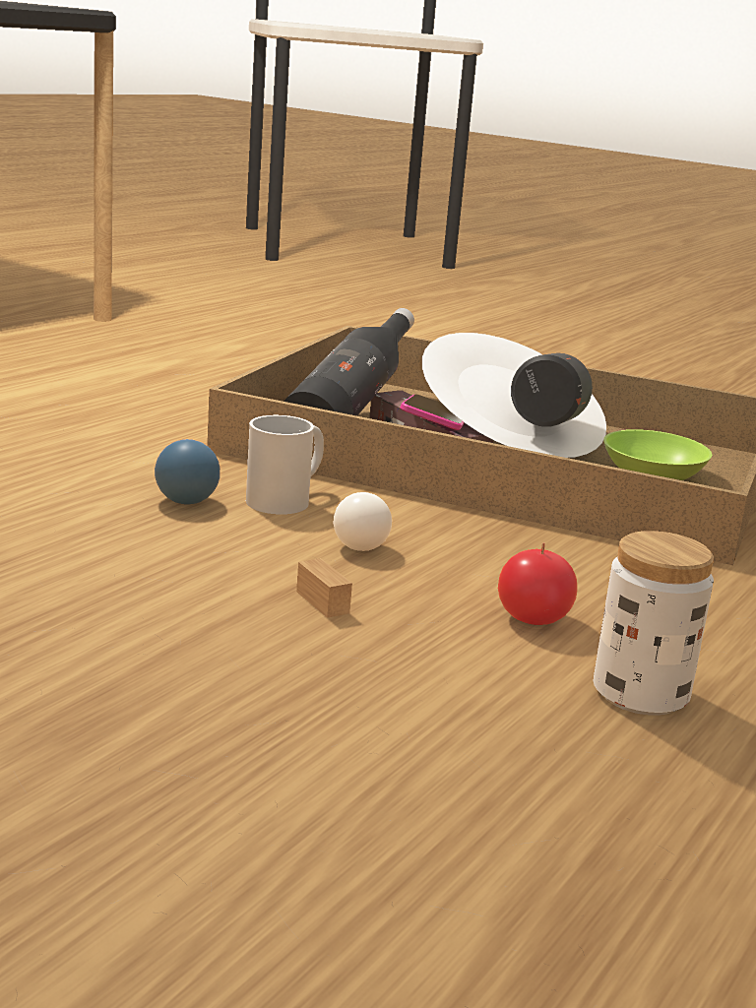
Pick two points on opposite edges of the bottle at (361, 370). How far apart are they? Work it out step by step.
Real span ≈ 7.2 cm
Opposite edges: (337, 347), (379, 388)
Span in pixels = √((379 - 337)² + (388 - 347)²) = 59 px
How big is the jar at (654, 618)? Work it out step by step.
Real span ≈ 14.1 cm
Opposite edges: (639, 713), (669, 533)
Span in pixels = √((669 - 639)² + (713 - 533)²) = 182 px
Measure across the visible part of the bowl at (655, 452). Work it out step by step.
Real span ≈ 12.7 cm
Opposite edges: (605, 442), (707, 463)
Span in pixels = √((707 - 605)² + (463 - 442)²) = 104 px
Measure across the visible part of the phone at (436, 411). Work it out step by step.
Real span ≈ 7.1 cm
Opposite edges: (405, 400), (463, 421)
Span in pixels = √((463 - 405)² + (421 - 400)²) = 62 px
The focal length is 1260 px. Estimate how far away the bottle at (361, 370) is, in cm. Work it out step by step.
Distance = focal length · real span / span in pixels = 1260 · 7.2 / 59 = 153.8 cm
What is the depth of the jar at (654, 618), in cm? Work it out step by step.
Distance = focal length · real span / span in pixels = 1260 · 14.1 / 182 = 97.6 cm
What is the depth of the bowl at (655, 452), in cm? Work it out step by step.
Distance = focal length · real span / span in pixels = 1260 · 12.7 / 104 = 153.9 cm
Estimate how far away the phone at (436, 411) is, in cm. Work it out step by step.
Distance = focal length · real span / span in pixels = 1260 · 7.1 / 62 = 144.3 cm
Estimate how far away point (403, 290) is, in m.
2.423
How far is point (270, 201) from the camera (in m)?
2.560
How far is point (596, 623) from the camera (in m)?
1.114
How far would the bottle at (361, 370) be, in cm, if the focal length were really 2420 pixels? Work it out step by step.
Distance = focal length · real span / span in pixels = 2420 · 7.2 / 59 = 295.3 cm
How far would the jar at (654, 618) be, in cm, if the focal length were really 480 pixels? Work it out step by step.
Distance = focal length · real span / span in pixels = 480 · 14.1 / 182 = 37.2 cm
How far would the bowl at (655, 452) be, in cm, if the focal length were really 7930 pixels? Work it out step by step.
Distance = focal length · real span / span in pixels = 7930 · 12.7 / 104 = 968.4 cm
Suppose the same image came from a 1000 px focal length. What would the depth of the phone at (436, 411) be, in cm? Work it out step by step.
Distance = focal length · real span / span in pixels = 1000 · 7.1 / 62 = 114.5 cm
